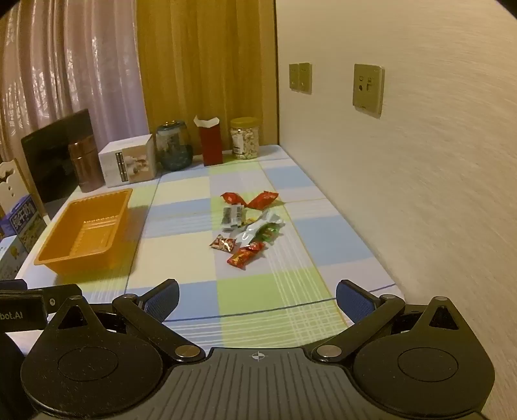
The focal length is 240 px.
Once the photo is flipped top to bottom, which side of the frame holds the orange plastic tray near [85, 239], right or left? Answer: left
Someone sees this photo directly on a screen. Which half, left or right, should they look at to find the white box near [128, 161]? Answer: left
